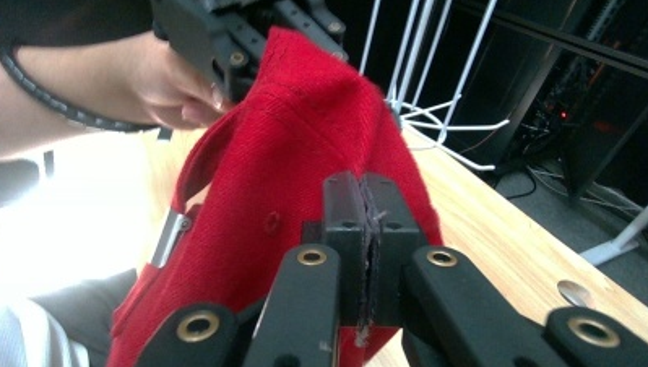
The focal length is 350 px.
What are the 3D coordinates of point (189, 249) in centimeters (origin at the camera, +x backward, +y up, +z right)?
(-9.5, -1.8, -3.7)

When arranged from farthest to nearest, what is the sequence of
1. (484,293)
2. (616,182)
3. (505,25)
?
(616,182) → (505,25) → (484,293)

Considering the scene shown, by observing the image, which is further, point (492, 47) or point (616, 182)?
point (616, 182)

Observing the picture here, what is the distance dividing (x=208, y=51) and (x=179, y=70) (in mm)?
51

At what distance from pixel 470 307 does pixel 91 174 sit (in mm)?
593

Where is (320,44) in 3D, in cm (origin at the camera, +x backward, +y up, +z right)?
(-16.2, 6.4, -0.1)

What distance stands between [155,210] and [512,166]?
1.867m

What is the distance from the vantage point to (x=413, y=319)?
75 millimetres

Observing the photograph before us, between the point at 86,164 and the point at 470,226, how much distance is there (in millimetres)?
605

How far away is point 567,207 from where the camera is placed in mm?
1772

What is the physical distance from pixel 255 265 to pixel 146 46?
0.166m

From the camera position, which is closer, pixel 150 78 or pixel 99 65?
pixel 150 78

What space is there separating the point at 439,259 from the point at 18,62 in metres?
0.315

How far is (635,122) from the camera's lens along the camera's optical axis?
1.362 meters

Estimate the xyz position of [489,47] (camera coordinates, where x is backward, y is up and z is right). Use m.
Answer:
(-1.610, 0.618, 0.755)

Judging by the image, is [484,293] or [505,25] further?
[505,25]

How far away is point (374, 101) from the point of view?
117 millimetres

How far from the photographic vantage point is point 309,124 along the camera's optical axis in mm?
106

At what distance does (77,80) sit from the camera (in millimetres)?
242

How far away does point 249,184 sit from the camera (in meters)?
0.098

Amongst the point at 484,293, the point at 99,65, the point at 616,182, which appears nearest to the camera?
the point at 484,293

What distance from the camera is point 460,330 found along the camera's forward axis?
0.053m

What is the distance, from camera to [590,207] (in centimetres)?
180.4
